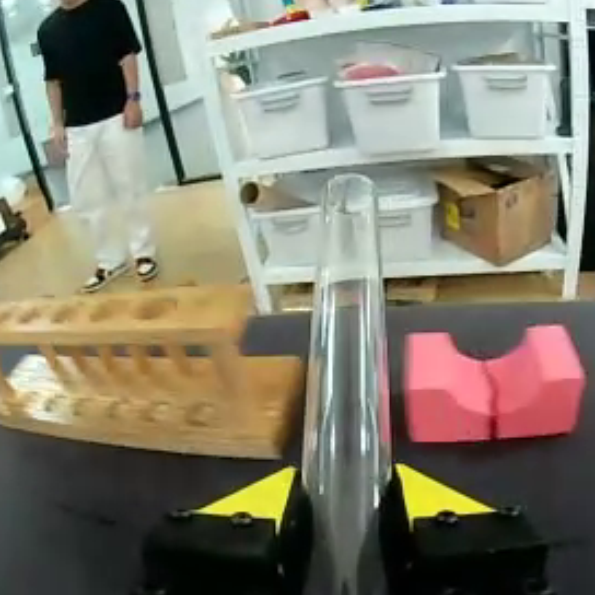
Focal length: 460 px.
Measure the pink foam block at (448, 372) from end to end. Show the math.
Actual size ≈ 5.2 cm
Edge pixels: (448, 335), (448, 440)
Size in the image = 440 − 335 = 105 px
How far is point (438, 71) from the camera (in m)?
1.150
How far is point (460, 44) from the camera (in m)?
1.532
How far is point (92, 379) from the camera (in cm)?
27.5
